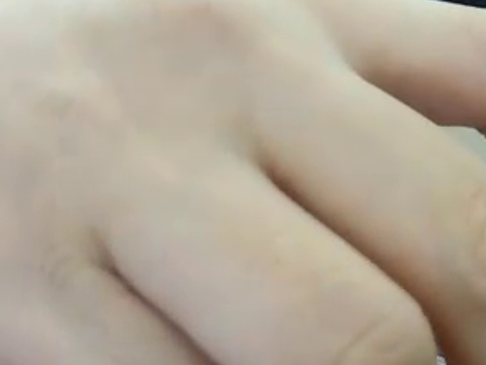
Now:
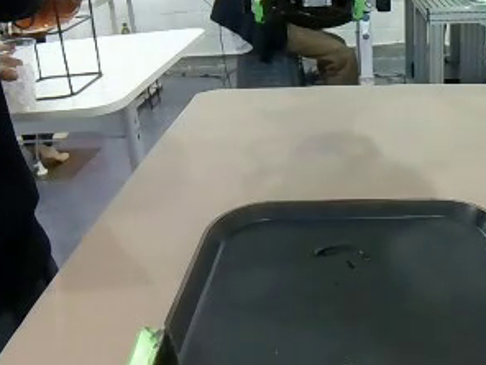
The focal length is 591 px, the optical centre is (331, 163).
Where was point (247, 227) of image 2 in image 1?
out of view
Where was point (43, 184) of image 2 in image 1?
hidden
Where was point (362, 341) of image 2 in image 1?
out of view
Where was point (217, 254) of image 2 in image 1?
out of view
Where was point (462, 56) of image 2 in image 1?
out of view
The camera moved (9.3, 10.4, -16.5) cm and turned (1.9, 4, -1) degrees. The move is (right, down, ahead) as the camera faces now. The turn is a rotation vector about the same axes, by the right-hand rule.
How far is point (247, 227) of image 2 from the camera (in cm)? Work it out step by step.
Same point in image 1: out of view, so can't triangulate
Depth by eye ≈ 54.8 cm
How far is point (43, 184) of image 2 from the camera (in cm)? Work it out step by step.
Same point in image 1: hidden, so can't triangulate
Depth by eye ≈ 265.5 cm
